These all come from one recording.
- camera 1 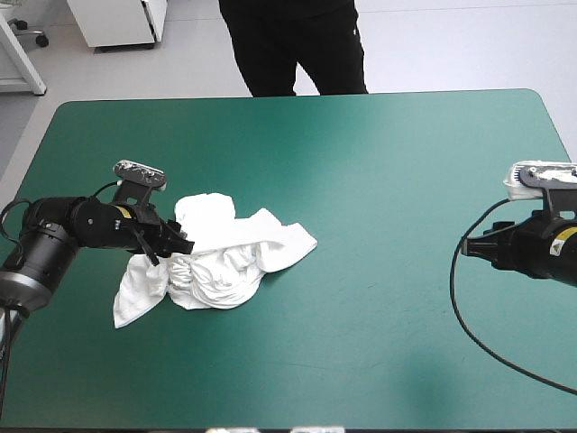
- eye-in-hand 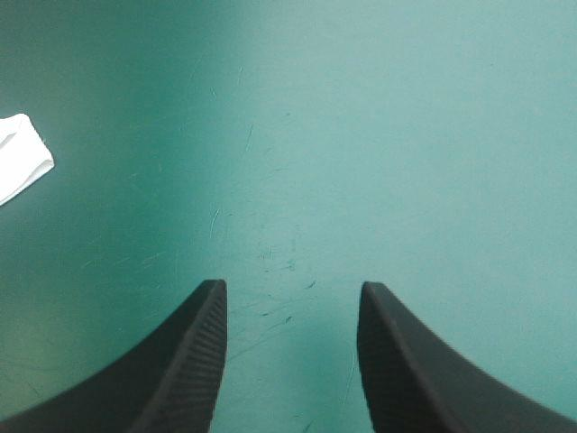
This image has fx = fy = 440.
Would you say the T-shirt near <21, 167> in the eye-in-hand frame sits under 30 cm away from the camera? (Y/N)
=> N.
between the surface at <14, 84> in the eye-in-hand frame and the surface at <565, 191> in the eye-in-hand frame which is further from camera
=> The surface at <14, 84> in the eye-in-hand frame.
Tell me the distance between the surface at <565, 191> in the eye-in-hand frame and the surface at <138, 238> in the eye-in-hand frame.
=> 36.3 cm.
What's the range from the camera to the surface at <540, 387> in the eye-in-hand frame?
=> 33.4 cm.
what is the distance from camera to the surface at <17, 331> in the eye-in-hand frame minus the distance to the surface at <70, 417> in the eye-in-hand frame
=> 30.6 cm.
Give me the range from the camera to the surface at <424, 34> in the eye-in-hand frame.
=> 42.6 cm.
